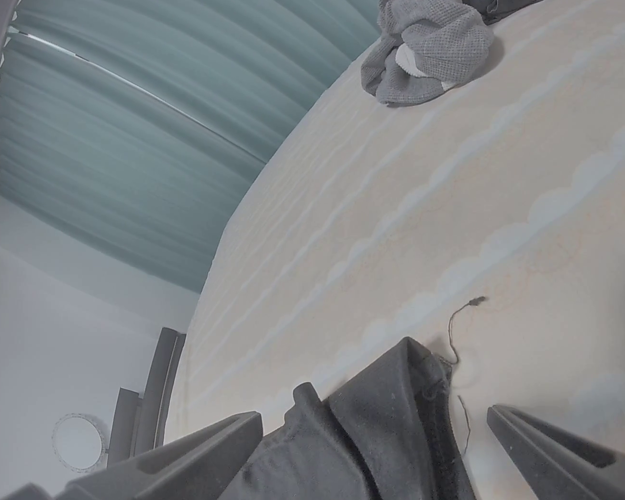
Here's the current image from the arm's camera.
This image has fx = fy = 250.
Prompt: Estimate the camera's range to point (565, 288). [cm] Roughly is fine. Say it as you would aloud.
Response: six centimetres

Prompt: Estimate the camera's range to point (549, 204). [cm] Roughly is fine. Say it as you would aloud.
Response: eight centimetres

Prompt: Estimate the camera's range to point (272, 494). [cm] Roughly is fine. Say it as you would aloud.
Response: fourteen centimetres

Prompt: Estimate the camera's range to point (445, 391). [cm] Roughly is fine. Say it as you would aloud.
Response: eight centimetres

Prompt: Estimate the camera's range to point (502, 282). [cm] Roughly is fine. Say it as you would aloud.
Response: nine centimetres

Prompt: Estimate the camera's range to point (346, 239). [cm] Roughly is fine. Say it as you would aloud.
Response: twenty-two centimetres

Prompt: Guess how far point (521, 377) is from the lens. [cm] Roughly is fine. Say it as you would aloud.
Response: six centimetres

